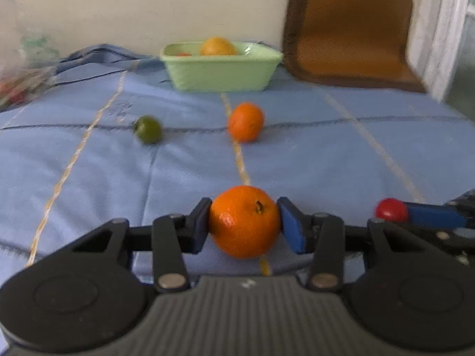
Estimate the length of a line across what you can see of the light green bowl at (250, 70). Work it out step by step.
Physical span ~ 14.8 cm
Opposite edges: (166, 66), (276, 67)
Span in pixels = sqrt((276 - 166)**2 + (67 - 66)**2) = 110 px
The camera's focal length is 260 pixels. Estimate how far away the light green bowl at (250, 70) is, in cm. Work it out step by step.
Distance from the camera = focal length * physical span / span in pixels = 260 * 14.8 / 110 = 35.0 cm
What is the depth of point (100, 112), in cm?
27.2
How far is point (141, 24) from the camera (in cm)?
41.9
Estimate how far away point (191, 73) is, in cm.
31.9
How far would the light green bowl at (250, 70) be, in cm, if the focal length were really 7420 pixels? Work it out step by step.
Distance from the camera = focal length * physical span / span in pixels = 7420 * 14.8 / 110 = 998.3 cm
